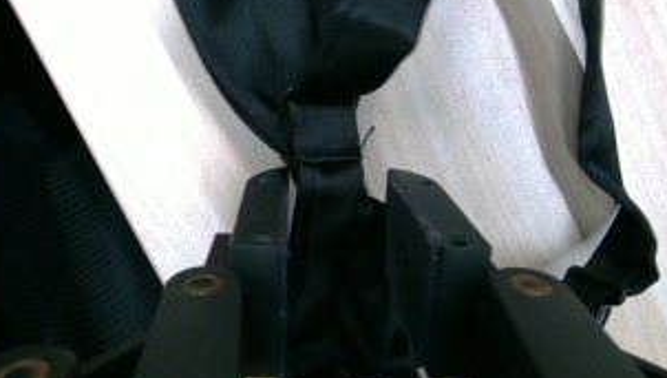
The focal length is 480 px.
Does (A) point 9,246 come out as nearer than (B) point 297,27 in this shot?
No

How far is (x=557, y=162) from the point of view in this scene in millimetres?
121

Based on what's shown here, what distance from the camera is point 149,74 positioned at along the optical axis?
10.8 centimetres

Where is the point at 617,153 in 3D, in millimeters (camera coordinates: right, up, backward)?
(68, 9, -121)

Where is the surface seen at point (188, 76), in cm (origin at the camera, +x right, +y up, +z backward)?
(-3.4, 2.6, -10.9)

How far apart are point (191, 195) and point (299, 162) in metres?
0.04

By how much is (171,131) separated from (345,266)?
5.3 cm

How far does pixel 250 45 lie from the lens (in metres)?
0.09

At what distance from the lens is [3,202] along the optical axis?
173 mm

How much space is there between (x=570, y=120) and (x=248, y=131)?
7.8 cm

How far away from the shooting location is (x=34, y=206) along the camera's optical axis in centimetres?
17.7

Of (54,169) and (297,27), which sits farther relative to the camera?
(54,169)

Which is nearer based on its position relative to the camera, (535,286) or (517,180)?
(535,286)

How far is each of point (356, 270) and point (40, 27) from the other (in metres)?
0.09

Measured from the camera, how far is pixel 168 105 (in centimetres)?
11.0

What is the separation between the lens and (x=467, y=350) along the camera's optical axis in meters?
0.08

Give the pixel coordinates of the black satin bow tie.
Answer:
(314,36)

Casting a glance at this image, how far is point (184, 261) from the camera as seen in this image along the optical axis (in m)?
0.11
